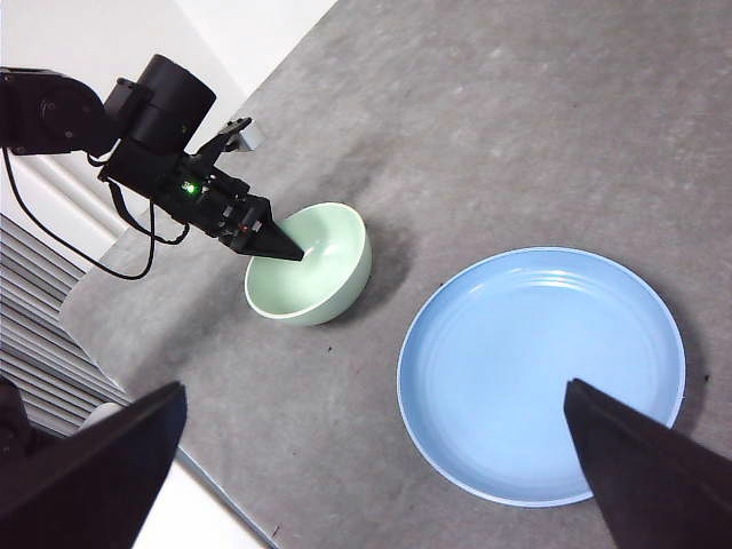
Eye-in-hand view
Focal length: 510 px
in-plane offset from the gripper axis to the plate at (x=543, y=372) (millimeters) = 123 to the right / 133 down
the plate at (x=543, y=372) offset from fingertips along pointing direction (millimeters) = 223
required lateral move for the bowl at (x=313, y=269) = left
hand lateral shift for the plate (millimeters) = 123 to the right
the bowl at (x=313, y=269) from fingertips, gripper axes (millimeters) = 65 to the left / 122 down / 406 forward
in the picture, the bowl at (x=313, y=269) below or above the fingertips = above
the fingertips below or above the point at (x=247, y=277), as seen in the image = below
